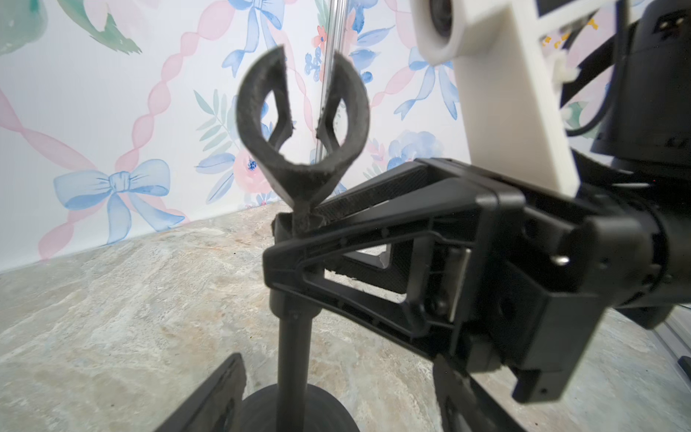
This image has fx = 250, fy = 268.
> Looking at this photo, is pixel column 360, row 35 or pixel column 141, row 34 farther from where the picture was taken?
pixel column 360, row 35
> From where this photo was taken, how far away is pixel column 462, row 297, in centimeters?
about 8.8 centimetres
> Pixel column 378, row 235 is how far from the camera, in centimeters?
about 8.9 centimetres
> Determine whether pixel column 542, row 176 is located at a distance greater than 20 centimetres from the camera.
no
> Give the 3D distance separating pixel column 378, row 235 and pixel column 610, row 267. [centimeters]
about 6.4 centimetres
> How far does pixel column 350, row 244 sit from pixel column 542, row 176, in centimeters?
about 7.2 centimetres
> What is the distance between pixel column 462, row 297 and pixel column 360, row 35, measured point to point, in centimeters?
about 77.0 centimetres
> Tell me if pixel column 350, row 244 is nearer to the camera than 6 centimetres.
no
